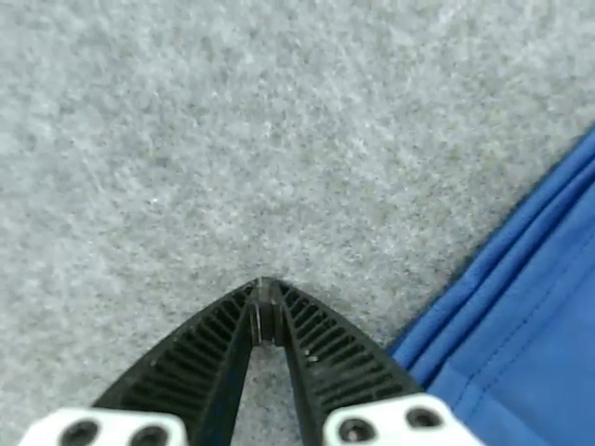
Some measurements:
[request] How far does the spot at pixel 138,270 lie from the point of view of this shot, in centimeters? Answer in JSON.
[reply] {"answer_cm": 12.0}
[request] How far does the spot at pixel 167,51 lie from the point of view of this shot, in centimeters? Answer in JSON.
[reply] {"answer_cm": 10.9}
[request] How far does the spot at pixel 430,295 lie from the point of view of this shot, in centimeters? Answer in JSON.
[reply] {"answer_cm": 12.1}
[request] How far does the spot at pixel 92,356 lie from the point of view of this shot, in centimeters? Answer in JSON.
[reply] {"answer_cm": 12.5}
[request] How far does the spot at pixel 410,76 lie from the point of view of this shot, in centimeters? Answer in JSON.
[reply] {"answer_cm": 11.1}
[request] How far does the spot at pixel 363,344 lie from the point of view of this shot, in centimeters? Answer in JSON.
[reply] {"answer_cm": 9.5}
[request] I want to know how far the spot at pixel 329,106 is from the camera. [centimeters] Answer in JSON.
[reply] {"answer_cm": 11.2}
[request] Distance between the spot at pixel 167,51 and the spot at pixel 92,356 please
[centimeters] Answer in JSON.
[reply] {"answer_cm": 8.9}
